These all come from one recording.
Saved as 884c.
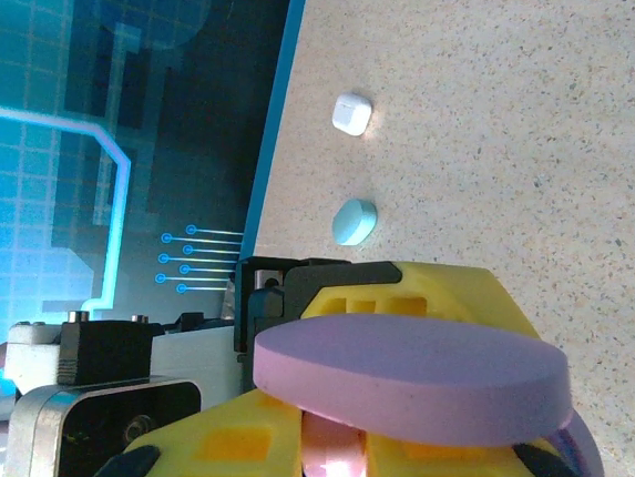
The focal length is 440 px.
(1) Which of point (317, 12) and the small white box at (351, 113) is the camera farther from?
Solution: point (317, 12)
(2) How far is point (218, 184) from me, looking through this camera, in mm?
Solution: approximately 756 mm
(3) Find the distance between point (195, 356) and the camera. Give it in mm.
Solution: approximately 151 mm
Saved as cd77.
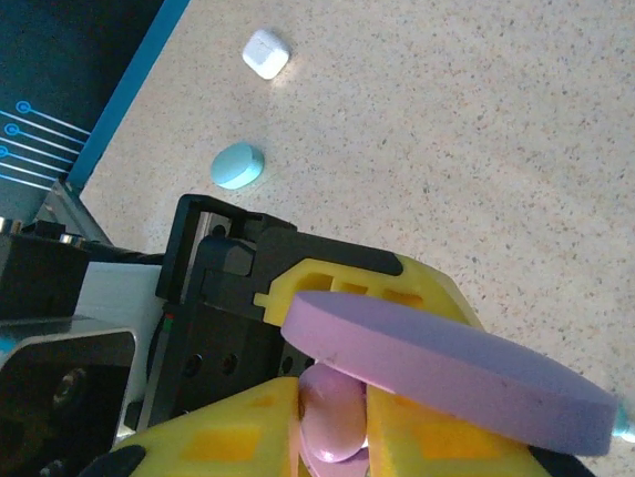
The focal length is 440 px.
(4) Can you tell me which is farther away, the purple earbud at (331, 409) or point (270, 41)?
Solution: point (270, 41)
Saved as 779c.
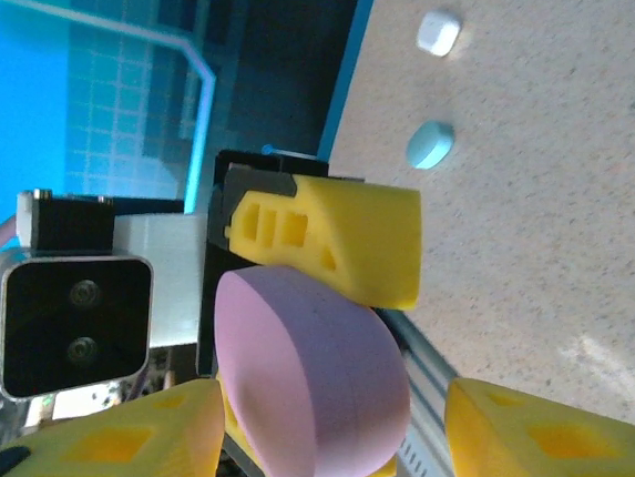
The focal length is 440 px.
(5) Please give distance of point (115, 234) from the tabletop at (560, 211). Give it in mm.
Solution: approximately 334 mm
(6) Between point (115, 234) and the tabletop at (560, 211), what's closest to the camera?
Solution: point (115, 234)
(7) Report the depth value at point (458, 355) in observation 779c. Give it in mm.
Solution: approximately 438 mm
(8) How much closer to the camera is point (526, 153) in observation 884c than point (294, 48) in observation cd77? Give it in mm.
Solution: 143 mm
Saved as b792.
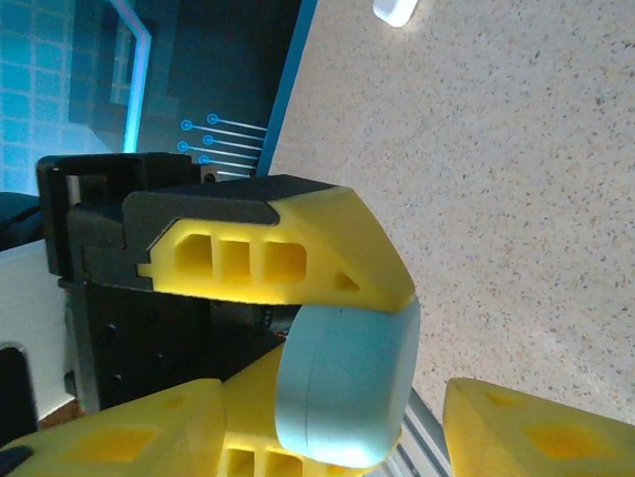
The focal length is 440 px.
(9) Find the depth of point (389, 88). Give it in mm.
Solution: approximately 461 mm
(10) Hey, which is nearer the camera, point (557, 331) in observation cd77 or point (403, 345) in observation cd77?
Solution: point (403, 345) in observation cd77
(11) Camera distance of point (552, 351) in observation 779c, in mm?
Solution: approximately 346 mm
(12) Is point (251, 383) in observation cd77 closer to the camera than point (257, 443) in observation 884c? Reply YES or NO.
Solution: NO
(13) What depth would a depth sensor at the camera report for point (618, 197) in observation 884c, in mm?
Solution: approximately 277 mm
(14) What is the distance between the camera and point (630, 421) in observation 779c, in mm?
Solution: approximately 289 mm
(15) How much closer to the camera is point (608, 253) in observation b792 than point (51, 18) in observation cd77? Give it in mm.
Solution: 311 mm
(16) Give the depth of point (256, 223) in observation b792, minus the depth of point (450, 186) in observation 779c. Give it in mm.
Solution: -371 mm
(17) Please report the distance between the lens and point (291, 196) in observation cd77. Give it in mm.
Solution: approximately 442 mm
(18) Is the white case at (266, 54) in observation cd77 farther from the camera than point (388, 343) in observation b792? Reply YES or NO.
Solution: YES
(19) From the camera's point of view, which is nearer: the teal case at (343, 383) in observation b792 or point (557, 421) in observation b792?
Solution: point (557, 421) in observation b792
